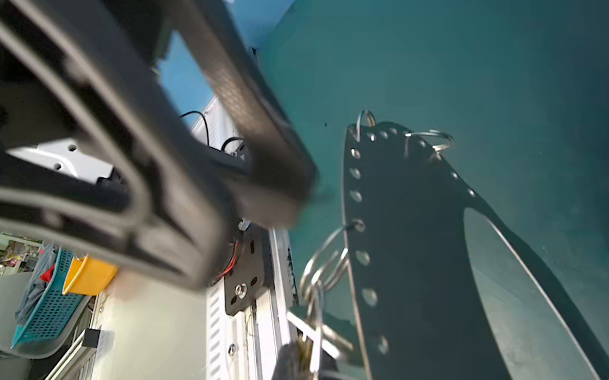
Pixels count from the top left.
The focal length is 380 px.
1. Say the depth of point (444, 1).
The depth is 30 cm.
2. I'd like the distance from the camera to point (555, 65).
I'd say 22 cm.
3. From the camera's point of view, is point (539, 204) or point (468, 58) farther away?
Farther: point (468, 58)
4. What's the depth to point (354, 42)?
The depth is 38 cm.
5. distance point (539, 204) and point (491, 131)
They're about 5 cm apart.
